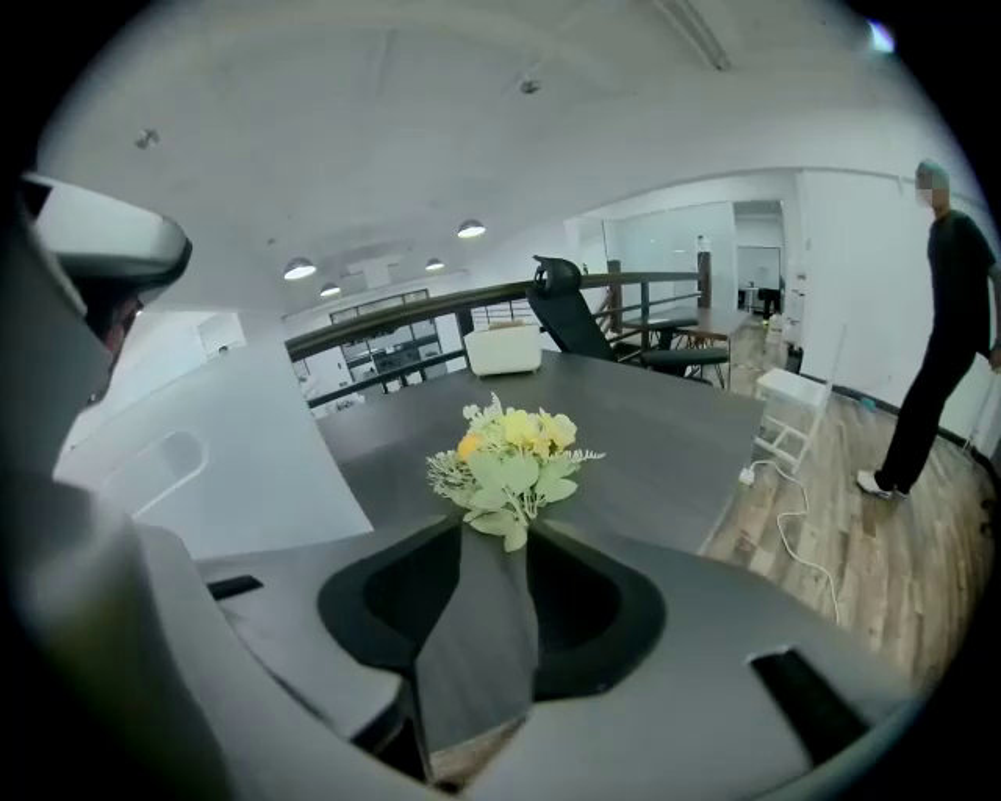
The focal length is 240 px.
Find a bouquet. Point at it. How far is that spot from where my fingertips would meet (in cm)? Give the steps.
Where the fingertips would meet: at (486, 513), depth ≈ 10.7 cm
Bouquet: at (509, 462), depth ≈ 22.8 cm
Forward = object depth - fingertip depth = 22.8 - 10.7 = 12.1 cm
Right of the fingertips ≈ 1.5 cm
Down from the fingertips ≈ 0.6 cm
Straight-line distance = √(forward² + right² + down²) = √(12.1² + 1.5² + 0.6²) = 12.2 cm
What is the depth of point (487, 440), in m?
0.271
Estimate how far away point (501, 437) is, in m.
0.270
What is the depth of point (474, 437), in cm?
28.0
